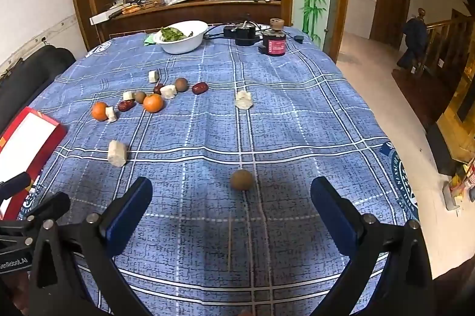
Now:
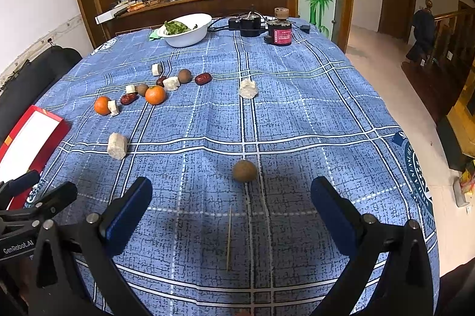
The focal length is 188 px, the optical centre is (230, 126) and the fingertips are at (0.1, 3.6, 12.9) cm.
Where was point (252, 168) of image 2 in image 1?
[249, 177]
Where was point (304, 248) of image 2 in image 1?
[299, 250]
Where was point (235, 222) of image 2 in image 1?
[235, 227]
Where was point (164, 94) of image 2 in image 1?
[161, 102]
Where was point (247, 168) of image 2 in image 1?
[244, 177]
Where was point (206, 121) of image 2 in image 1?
[204, 131]
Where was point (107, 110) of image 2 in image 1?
[105, 116]
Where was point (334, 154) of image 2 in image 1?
[325, 164]
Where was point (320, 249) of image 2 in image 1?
[313, 250]
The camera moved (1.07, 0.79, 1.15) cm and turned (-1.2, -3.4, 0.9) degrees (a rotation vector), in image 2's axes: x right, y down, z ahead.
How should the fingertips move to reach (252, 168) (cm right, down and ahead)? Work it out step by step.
In image 1: (249, 177)
Lens distortion: small
With the camera's turn undone = (249, 177) rotated by (1.2, 3.4, -0.9) degrees = (261, 173)
Parallax in x = 261 - 252 = 9 px, too small to triangulate
Estimated depth: about 16.9 cm
Right of the camera = (x - centre x) * depth / focal length = (252 - 230) * 16.9 / 188 = 2.0 cm
Down from the camera = (y - centre y) * depth / focal length = (168 - 126) * 16.9 / 188 = 3.8 cm
From the fingertips = (right, down, depth) - fingertips = (2.0, 3.8, 16.9) - (0.1, 3.6, 12.9) = (1.9, 0.2, 4.0) cm
Between the fingers? no
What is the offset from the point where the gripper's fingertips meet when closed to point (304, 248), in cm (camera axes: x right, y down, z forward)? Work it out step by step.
In image 1: (299, 250)
Lens distortion: too large to triangulate
Estimated depth: about 12.0 cm
Right of the camera: about 6.0 cm
Down from the camera: about 10.0 cm
From the fingertips = (right, down, depth) - fingertips = (6.0, 10.0, 12.0) - (0.1, 3.6, 12.9) = (5.9, 6.4, -0.9) cm
Between the fingers? no
